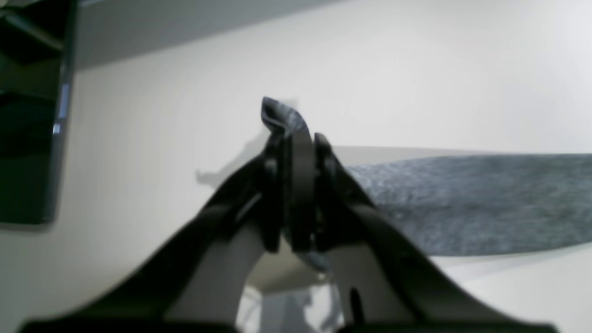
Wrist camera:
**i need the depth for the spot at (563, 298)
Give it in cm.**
21.5 cm

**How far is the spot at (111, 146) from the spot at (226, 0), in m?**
0.247 m

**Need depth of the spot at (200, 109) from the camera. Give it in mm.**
348 mm

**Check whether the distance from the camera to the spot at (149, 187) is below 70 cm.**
yep

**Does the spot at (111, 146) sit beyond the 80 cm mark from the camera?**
nope

